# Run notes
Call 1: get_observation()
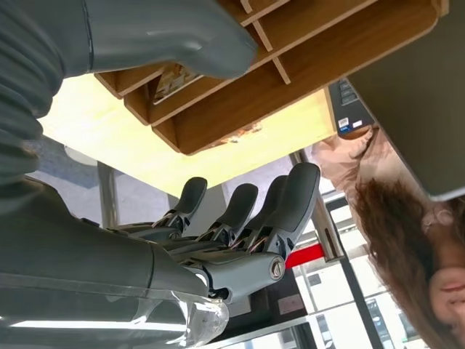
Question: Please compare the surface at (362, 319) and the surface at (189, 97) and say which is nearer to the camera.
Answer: Should be the surface at (189, 97).

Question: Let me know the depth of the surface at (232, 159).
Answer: 54.8cm or so.

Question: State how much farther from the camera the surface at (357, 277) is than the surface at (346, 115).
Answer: Close to 245.9cm.

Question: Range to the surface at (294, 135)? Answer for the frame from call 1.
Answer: Its depth is about 52.8cm.

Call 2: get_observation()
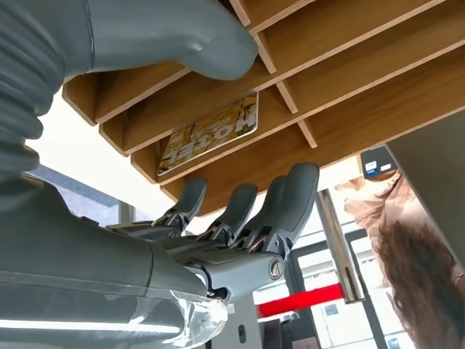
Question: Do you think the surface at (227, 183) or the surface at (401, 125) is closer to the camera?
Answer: The surface at (401, 125) is nearer.

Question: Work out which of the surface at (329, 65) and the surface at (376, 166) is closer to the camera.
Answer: That's the surface at (329, 65).

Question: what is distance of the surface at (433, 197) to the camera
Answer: Approximately 17.2cm.

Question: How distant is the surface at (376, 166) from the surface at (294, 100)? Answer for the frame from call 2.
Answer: Approximately 35.7cm.

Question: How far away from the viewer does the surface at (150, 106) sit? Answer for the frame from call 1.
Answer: Estimated at 22.7cm.

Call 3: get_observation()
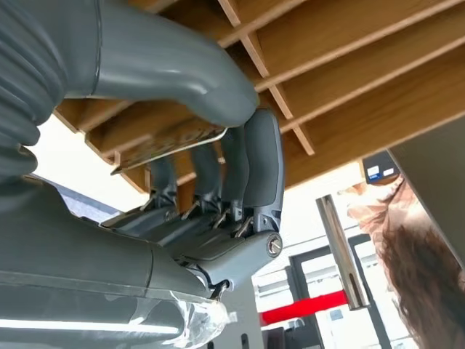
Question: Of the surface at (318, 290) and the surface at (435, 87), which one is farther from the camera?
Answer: The more distant is the surface at (318, 290).

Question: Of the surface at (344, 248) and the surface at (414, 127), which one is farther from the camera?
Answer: The surface at (344, 248).

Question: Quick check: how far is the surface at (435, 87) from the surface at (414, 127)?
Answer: Straight line: 2.5cm.

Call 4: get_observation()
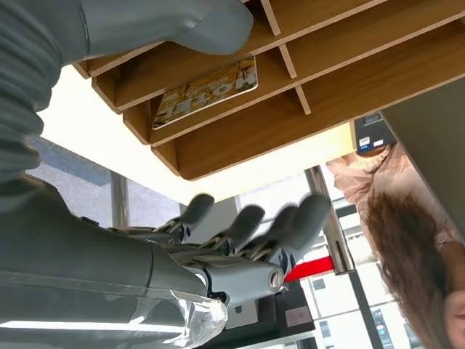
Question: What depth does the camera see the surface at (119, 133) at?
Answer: 37.2cm from the camera.

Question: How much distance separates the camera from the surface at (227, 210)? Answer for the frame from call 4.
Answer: It's roughly 104.5cm from the lens.

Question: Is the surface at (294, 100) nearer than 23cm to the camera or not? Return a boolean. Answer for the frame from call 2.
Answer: true

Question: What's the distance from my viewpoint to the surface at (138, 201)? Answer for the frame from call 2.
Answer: About 46.7cm.

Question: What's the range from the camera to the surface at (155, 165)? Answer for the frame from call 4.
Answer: It's about 45.6cm away.

